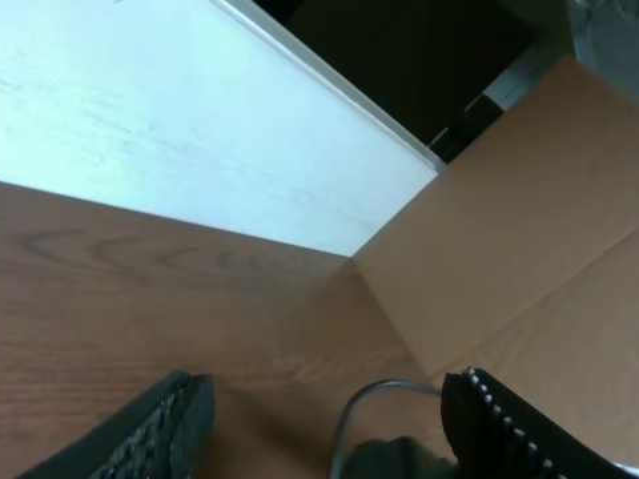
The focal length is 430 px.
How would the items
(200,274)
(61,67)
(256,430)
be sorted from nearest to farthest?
1. (61,67)
2. (256,430)
3. (200,274)

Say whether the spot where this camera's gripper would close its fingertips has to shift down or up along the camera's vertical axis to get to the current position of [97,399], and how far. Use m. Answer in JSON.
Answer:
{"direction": "down", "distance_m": 0.141}

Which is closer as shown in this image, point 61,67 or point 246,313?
point 61,67

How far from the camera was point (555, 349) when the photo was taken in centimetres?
96.2

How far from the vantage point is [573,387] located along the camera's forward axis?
93.5 centimetres

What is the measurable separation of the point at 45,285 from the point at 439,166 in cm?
93.7

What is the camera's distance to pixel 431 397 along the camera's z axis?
3.479 ft

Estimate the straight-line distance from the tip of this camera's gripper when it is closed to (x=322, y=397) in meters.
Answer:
0.70

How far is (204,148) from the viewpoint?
70.4cm

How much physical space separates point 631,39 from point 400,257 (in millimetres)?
1820

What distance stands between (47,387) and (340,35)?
1042 millimetres

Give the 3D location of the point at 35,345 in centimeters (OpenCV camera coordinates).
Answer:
(-30.3, 11.3, 46.4)

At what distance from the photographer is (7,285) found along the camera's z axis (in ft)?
1.60

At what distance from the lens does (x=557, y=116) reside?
3.310 feet

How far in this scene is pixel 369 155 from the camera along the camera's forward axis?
94.5cm

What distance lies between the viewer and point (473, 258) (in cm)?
109.0

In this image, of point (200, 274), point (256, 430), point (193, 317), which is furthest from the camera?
point (200, 274)

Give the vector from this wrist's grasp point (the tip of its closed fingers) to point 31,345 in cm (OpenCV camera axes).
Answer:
(-30.6, 7.8, 36.5)

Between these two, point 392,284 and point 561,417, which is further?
point 392,284

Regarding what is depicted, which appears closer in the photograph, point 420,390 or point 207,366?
point 207,366

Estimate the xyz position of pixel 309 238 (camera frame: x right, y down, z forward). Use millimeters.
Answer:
(-24, -2, 1097)

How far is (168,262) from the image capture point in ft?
2.32

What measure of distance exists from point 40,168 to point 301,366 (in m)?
0.51

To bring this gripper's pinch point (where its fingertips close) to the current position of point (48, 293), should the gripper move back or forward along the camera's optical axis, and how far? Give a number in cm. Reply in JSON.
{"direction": "forward", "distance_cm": 42.1}

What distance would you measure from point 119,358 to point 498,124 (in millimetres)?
997

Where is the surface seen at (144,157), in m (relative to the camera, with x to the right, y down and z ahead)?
(-0.265, -0.124, 0.662)

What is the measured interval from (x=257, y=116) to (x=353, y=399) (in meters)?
0.54
